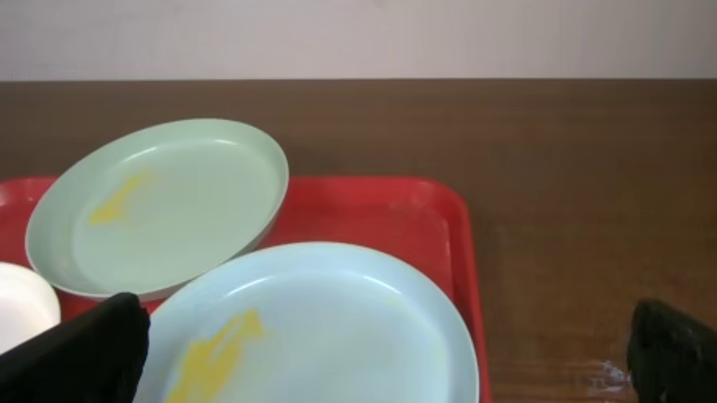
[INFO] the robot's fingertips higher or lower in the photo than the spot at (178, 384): higher
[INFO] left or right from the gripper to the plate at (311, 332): left
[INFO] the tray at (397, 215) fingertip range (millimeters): 295
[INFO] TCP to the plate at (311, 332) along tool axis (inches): 6
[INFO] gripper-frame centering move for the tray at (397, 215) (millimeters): right by 8, down by 145
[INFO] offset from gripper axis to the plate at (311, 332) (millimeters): left by 43, down by 155
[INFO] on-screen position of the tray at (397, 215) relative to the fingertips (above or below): above
